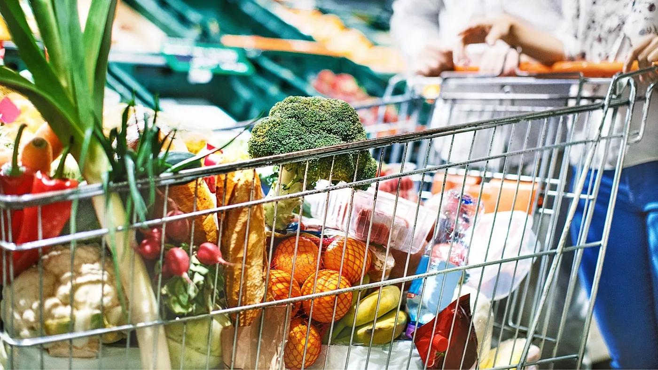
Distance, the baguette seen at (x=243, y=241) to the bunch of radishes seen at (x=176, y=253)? Somewhere around 0.4 feet.
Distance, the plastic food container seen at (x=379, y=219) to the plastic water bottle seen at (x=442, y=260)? Somewhere around 0.5 feet.
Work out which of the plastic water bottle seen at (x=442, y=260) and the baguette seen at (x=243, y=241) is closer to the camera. The baguette sits closer.
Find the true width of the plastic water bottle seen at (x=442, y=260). Close to 0.2 feet.
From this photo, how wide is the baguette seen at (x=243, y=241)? Around 0.2 feet, I'd say.
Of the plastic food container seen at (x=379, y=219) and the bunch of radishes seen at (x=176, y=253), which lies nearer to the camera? It looks like the bunch of radishes is nearer.
